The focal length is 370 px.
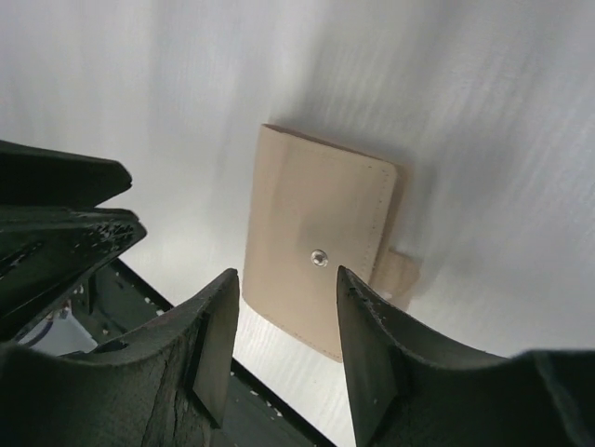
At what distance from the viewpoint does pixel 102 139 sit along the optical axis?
285 mm

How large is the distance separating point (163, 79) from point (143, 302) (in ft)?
0.623

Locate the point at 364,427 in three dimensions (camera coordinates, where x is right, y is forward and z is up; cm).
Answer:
(1.7, 9.2, -5.1)

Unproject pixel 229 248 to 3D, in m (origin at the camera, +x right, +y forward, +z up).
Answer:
(-0.044, 0.236, -0.014)

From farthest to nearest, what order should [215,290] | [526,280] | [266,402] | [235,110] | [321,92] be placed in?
[266,402] > [235,110] > [321,92] > [526,280] > [215,290]

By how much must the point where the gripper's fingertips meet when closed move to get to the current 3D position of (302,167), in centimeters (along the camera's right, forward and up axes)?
(0.6, 1.8, 4.7)

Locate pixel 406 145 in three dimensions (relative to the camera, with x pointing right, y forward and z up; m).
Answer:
(0.046, 0.153, 0.034)

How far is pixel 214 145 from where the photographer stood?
21.7 cm

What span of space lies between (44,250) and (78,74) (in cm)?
20.9

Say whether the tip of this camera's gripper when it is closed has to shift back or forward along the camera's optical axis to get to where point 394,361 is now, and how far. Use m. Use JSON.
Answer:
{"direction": "back", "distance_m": 0.082}

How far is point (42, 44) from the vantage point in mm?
297

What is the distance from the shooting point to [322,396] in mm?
227

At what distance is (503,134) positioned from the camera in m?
0.132

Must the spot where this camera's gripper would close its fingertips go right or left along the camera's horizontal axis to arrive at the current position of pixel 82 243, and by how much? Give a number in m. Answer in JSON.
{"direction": "left", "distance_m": 0.079}

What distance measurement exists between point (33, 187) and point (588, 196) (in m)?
0.218

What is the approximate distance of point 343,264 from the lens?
0.549ft

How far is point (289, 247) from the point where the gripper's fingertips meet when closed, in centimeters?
3.7

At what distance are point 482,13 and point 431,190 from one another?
0.065 metres

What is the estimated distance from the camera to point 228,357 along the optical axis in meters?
0.120

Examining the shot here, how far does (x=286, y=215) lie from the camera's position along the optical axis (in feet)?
0.590

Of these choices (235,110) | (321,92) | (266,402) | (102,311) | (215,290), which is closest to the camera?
(215,290)

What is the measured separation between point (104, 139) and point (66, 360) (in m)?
0.287

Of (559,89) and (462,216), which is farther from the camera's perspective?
(462,216)

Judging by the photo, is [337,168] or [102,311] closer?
[337,168]

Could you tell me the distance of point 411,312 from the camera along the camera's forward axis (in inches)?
6.84

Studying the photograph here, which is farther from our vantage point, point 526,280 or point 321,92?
point 321,92

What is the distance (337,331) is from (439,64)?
0.126 meters
